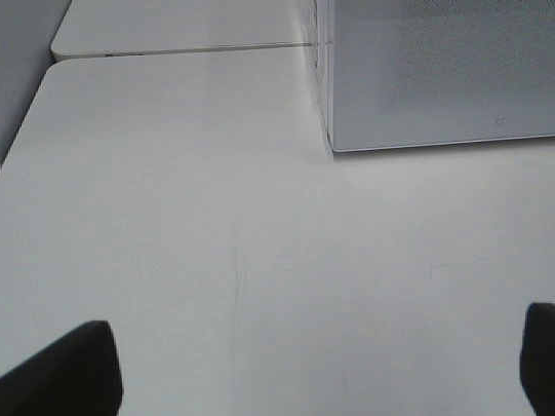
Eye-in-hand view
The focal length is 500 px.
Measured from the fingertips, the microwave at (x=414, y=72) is 16 in away.
